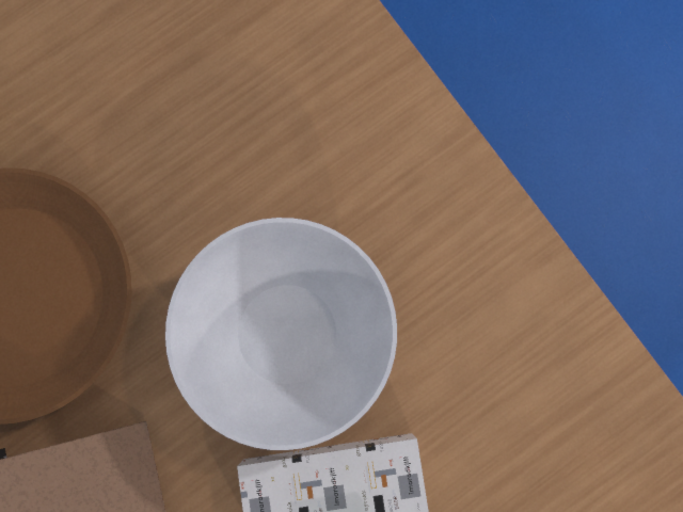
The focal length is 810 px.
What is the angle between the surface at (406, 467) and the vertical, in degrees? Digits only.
90
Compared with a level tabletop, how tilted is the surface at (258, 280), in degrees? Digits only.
46
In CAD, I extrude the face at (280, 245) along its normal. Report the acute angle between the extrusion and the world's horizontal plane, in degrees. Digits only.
33
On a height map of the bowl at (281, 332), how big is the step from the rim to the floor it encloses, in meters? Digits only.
0.063
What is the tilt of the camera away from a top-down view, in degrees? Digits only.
7
